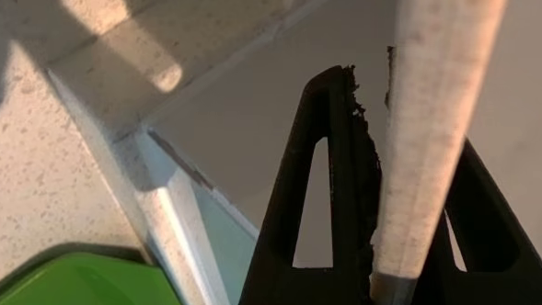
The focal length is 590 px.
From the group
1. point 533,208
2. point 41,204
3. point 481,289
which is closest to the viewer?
point 481,289

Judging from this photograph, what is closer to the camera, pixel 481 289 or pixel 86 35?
pixel 481 289

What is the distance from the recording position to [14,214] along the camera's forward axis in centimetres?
30.5

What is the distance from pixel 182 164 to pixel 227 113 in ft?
0.083

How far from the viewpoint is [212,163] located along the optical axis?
0.216 meters

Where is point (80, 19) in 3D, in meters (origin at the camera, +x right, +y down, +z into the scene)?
(-0.079, -0.056, 0.251)

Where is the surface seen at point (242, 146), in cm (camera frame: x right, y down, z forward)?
(-1.0, -0.3, 21.9)

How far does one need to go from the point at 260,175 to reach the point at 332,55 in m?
0.058

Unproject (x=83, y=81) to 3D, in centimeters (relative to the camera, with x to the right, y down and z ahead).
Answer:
(-7.3, -2.8, 23.7)

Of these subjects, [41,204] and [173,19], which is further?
[41,204]

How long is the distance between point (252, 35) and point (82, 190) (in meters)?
0.144

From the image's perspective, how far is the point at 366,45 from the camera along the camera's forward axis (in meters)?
0.237

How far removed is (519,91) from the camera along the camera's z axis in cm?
23.1

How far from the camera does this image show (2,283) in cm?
32.8

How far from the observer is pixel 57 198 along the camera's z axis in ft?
1.043

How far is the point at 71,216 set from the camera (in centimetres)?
33.5

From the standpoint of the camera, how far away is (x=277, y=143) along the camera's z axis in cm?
21.9

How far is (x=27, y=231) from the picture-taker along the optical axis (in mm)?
318

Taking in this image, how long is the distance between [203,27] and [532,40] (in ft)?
0.456

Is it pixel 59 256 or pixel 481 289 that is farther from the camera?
pixel 59 256

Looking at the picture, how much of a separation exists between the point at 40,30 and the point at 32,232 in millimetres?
122

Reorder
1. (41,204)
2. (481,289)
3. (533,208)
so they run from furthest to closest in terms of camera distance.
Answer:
(41,204), (533,208), (481,289)

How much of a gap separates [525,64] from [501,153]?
0.045m
